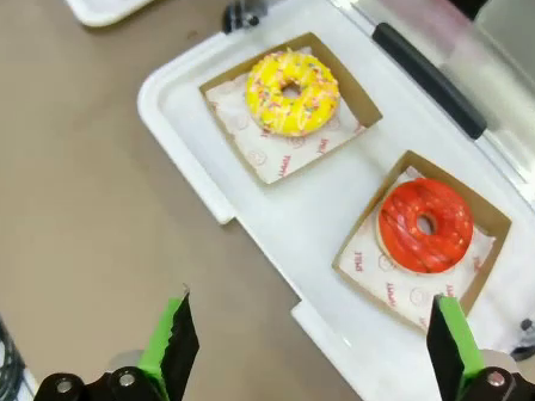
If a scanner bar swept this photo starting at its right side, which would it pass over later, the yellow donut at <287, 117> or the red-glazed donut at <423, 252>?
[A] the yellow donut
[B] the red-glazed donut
A
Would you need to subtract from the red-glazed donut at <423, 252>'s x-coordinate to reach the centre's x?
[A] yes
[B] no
A
